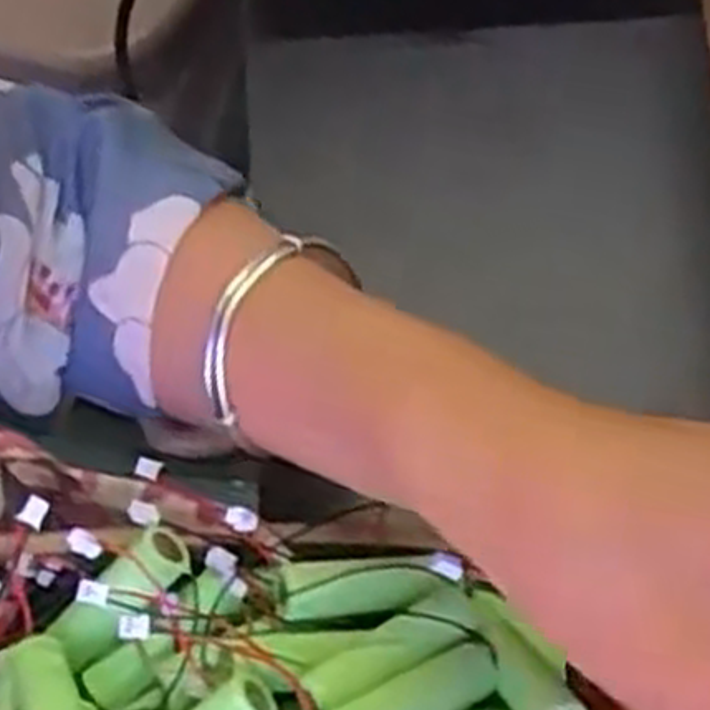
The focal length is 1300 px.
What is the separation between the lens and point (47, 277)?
0.357 m

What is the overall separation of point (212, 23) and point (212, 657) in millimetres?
601

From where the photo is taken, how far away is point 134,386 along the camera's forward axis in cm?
36.3

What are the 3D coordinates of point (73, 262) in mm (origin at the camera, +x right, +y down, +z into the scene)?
(-79, -26, 361)

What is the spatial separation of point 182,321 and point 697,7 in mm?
255

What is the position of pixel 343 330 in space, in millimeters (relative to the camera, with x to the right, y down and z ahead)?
(-3, -6, 310)

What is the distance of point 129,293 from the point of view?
0.347 meters

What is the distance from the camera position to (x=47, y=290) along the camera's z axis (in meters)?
0.358

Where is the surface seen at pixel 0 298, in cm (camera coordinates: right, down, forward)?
(-9.4, -1.5, 34.3)

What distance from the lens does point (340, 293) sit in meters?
0.324

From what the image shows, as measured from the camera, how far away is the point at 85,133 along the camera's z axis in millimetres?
363

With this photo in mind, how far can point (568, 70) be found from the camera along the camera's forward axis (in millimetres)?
504

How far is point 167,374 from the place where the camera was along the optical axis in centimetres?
35.5

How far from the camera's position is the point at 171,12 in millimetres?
849
